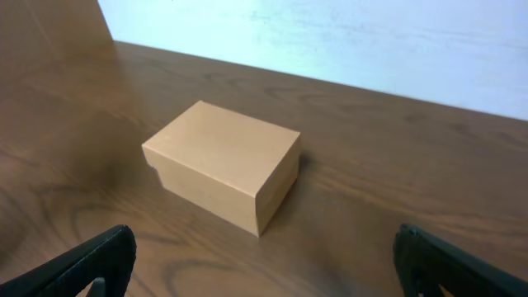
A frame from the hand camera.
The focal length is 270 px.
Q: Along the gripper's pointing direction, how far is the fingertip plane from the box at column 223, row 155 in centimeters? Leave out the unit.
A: 25.6
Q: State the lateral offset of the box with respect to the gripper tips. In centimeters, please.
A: 5.4 left
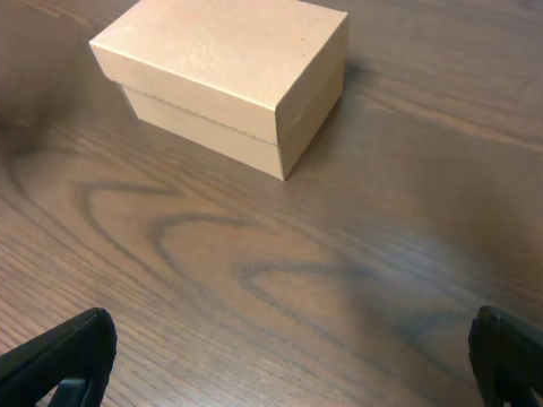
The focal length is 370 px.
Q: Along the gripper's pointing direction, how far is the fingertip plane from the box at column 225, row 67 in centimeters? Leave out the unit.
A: 24.1
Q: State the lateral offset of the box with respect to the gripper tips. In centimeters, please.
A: 5.2 left
